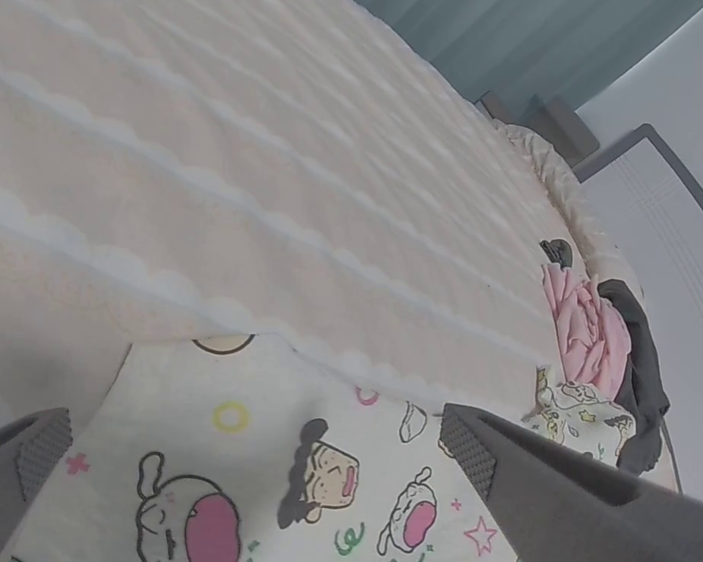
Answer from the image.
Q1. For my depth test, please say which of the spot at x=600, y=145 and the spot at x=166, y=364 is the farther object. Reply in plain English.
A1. The farther one is the spot at x=600, y=145.

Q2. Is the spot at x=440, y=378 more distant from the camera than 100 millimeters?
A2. Yes

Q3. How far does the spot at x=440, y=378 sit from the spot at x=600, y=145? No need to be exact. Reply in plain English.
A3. About 1666 millimeters.

